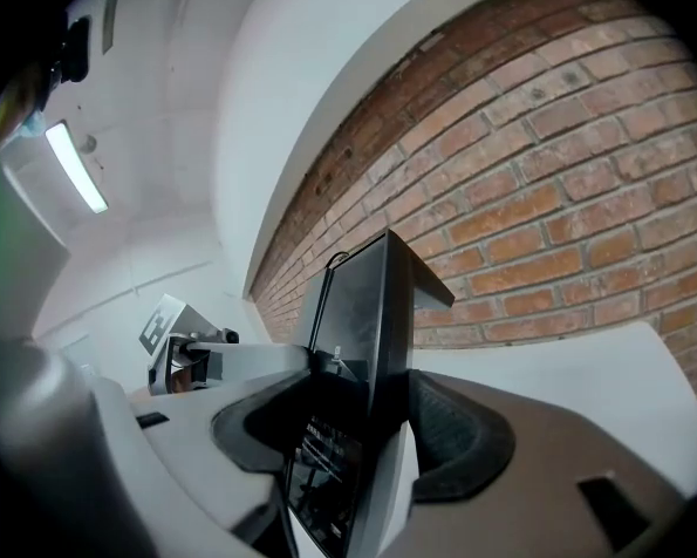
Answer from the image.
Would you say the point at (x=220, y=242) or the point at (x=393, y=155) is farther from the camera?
The point at (x=220, y=242).
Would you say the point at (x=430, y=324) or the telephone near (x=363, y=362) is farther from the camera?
The point at (x=430, y=324).
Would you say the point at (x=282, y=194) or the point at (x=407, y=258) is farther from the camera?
The point at (x=282, y=194).
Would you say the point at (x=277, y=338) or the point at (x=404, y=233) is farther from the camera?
The point at (x=277, y=338).
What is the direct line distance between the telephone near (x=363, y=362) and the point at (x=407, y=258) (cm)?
Around 6.5 cm.
